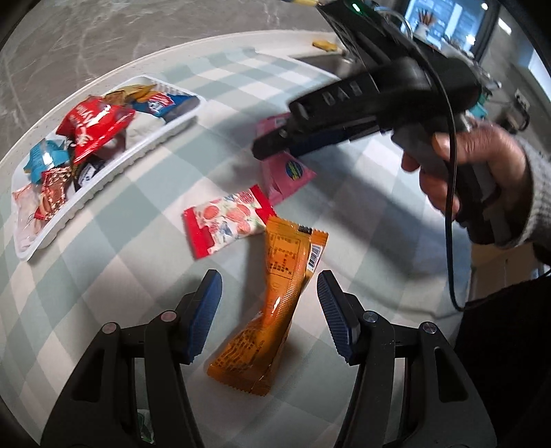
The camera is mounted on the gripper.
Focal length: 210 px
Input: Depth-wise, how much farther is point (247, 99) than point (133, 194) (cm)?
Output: 10.3 cm
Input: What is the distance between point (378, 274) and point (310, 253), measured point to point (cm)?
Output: 8.1 cm
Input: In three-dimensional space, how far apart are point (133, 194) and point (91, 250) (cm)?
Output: 6.8 cm
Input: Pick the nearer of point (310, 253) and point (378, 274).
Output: point (310, 253)
